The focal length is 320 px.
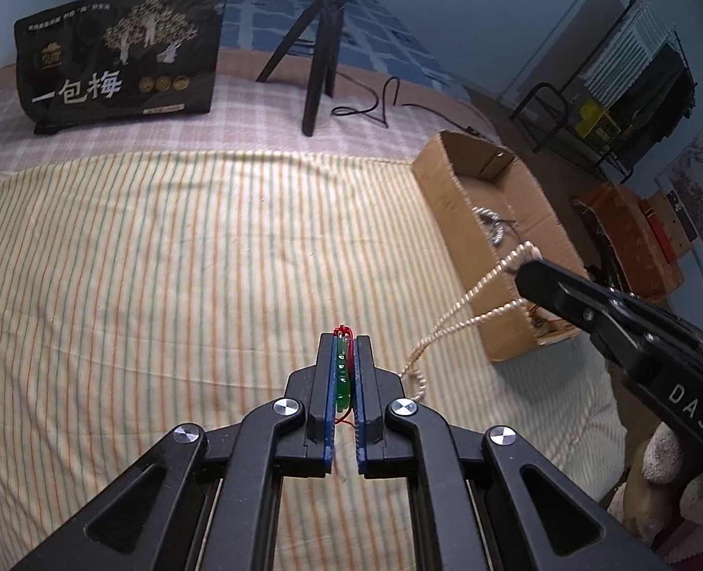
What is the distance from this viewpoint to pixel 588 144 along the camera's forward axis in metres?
1.622

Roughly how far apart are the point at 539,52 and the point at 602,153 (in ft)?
2.927

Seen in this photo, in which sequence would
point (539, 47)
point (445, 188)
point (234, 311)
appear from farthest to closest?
point (539, 47) > point (445, 188) > point (234, 311)

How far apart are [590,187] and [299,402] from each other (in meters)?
2.618

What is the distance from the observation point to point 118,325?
0.598 feet

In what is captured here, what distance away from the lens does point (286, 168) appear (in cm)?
29.9

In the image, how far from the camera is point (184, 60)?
23.2 centimetres

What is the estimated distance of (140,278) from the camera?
20.3 cm

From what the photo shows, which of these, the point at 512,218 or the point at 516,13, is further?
the point at 516,13

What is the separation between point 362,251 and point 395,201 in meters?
0.087

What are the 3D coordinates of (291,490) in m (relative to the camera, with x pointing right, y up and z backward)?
(-0.039, -0.139, -0.182)

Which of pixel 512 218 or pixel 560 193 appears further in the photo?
pixel 560 193

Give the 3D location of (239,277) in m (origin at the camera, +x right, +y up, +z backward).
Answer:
(-0.086, 0.006, -0.236)

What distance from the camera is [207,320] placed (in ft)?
0.696

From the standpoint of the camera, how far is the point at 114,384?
0.165m

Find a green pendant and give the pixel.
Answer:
[342,377]

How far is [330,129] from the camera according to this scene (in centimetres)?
36.4

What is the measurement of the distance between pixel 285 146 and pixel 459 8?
1715mm
